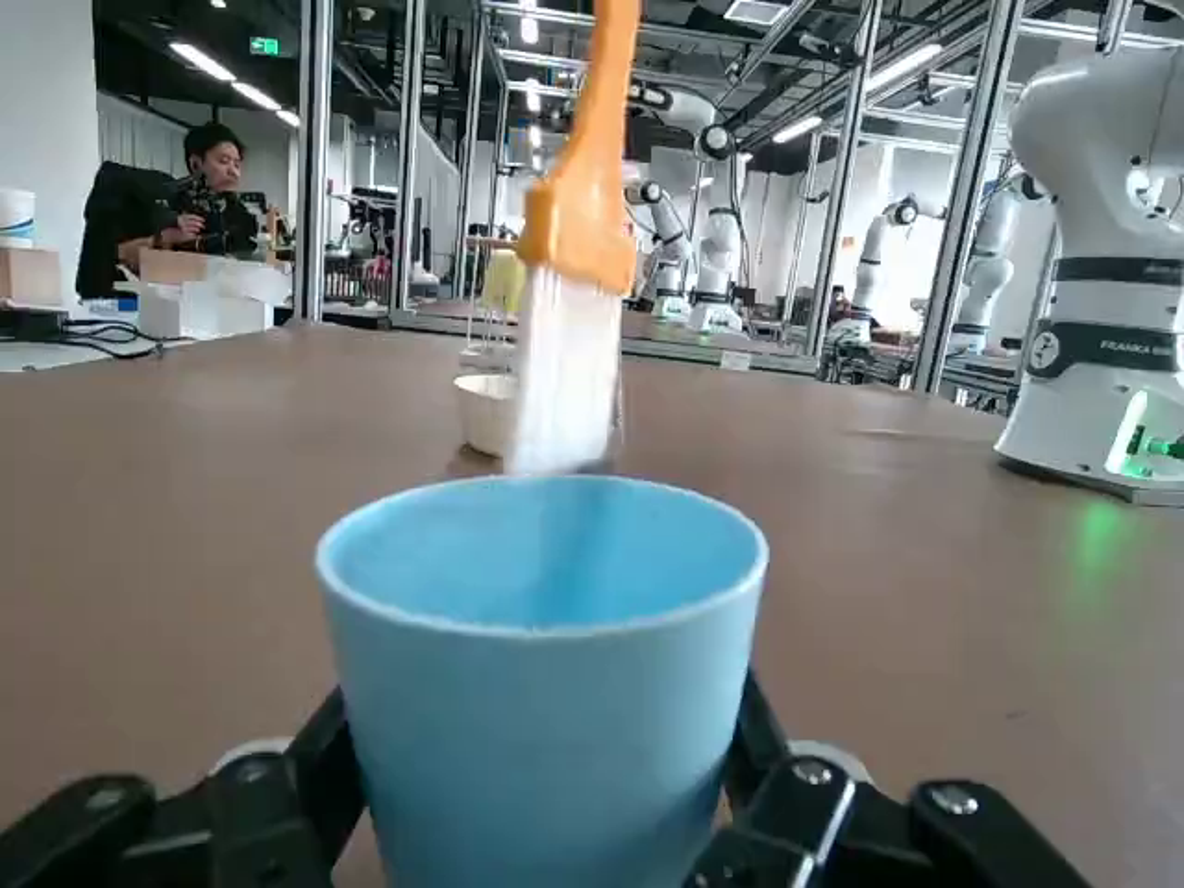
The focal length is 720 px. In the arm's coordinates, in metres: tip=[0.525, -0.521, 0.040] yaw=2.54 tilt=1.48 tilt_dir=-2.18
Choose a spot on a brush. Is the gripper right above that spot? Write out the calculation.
Brush: pixel (578, 250)
Going straight down, the gripper lands at: (557, 687)
Error right in the image ≈ -0.005 m, after correcting for the viewing angle (in raw pixels, the point is right of the landing spot)
Error up in the image ≈ 0.015 m
Image right, in the arm's axes = (cos(yaw), sin(yaw)) = (cos(2.54), sin(2.54)) = (-0.824, 0.566)
Image up, in the arm's axes = (-sin(yaw), cos(yaw)) = (-0.566, -0.824)
Move = error right × image right + error up × image up = -0.005 × (-0.824, 0.566) + 0.015 × (-0.566, -0.824) = (-0.004, -0.015) m
New position = tip + move = (0.525, -0.521) + (-0.004, -0.015) = (0.521, -0.536) m
Distance to move = √((-0.004)² + (-0.015)²) = 0.016 m
Lined up (within 0.02 m)? 0.016 < 0.02, so yes
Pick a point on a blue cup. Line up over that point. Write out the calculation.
Blue cup: pixel (544, 633)
Going straight down, the gripper lands at: (557, 687)
Error right in the image ≈ -0.001 m
Error up in the image ≈ -0.057 m, after correcting for the viewing angle (in raw pixels, the point is above the landing spot)
Image right, in the arm's axes = (cos(yaw), sin(yaw)) = (cos(2.54), sin(2.54)) = (-0.824, 0.566)
Image up, in the arm's axes = (-sin(yaw), cos(yaw)) = (-0.566, -0.824)
Move = error right × image right + error up × image up = -0.001 × (-0.824, 0.566) + (-0.057) × (-0.566, -0.824) = (0.033, 0.046) m
New position = tip + move = (0.525, -0.521) + (0.033, 0.046) = (0.558, -0.475) m
Distance to move = √(0.033² + 0.046²) = 0.057 m
Lined up already (within 0.02 m)? 0.057 ≥ 0.02, so no
